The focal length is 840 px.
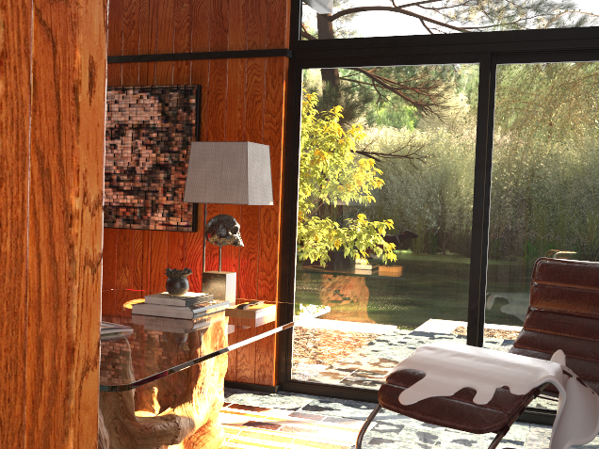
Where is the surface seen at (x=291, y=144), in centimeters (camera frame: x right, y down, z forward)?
(-5, -46, 483)

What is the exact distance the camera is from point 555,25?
4.39 m

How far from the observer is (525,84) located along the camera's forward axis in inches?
176

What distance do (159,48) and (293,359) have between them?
6.64 feet

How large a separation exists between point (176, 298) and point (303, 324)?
1605mm

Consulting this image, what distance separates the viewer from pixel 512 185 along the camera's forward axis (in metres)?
4.51

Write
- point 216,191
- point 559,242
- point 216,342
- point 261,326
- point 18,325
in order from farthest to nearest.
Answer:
point 559,242
point 216,191
point 261,326
point 216,342
point 18,325

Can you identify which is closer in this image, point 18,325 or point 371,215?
point 18,325

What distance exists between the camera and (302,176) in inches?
190

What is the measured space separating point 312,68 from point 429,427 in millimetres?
2070

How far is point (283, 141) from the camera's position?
4792 mm

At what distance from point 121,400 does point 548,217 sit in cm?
253

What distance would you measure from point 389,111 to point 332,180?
0.49 m

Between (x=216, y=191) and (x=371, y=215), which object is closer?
(x=216, y=191)

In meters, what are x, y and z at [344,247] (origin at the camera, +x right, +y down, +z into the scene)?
(0.25, 0.13, 4.76)

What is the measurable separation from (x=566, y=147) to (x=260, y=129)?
1644 mm

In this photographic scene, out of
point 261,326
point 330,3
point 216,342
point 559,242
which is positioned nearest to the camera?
point 216,342

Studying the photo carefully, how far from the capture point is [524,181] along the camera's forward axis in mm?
4490

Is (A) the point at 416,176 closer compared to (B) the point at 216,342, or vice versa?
(B) the point at 216,342

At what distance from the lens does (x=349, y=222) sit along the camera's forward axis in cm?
474

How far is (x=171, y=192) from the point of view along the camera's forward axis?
4.93 m

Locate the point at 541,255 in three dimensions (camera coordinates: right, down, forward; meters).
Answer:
(1.25, 0.16, 4.47)

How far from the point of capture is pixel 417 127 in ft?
15.1
